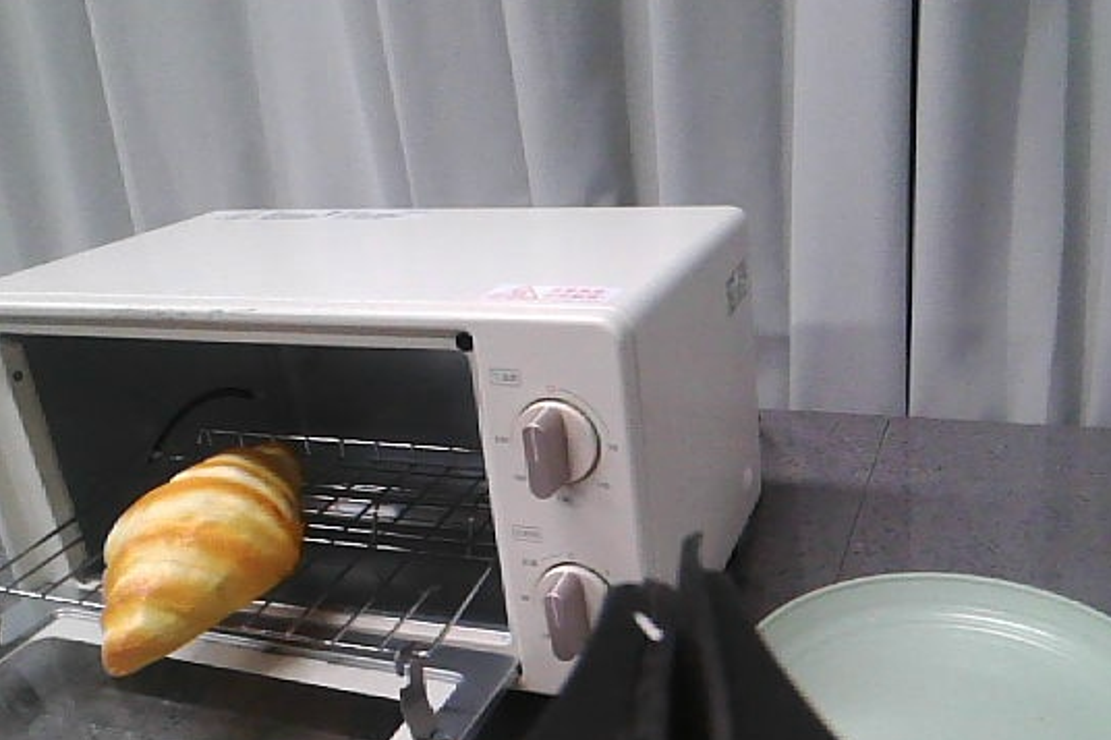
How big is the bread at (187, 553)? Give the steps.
Physical size ≈ 10.3 cm
Endpoints: (103, 607), (301, 482)
Size in the image = √((301 − 103)² + (607 − 482)²) = 234 px
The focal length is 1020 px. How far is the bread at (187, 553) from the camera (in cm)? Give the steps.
Distance = focal length × physical size / size in the image = 1020 × 10.3 / 234 = 44.9 cm
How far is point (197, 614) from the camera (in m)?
0.421
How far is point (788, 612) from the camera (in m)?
0.499
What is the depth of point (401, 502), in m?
0.620
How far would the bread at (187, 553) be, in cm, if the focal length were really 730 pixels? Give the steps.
Distance = focal length × physical size / size in the image = 730 × 10.3 / 234 = 32.1 cm
